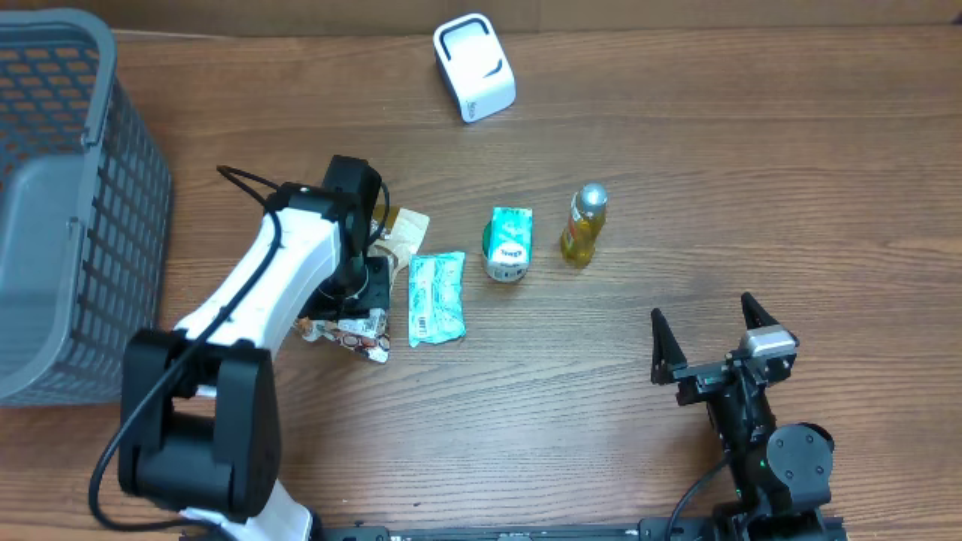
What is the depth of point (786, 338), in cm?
70.0
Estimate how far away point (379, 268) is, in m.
0.80
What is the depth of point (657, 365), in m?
0.74
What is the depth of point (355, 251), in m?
0.66
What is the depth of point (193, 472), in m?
0.46
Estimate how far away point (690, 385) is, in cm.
68.7
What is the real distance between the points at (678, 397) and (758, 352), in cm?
10.6
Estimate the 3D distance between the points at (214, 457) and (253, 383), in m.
0.06
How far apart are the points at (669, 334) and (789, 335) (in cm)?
12.0
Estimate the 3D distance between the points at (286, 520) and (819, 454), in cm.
47.8
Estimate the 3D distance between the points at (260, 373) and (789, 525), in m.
0.50
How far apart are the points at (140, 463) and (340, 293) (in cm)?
31.4
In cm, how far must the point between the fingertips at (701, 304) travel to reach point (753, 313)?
5.5
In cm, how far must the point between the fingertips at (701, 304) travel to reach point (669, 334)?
6.3
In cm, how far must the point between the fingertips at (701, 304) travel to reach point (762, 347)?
7.9
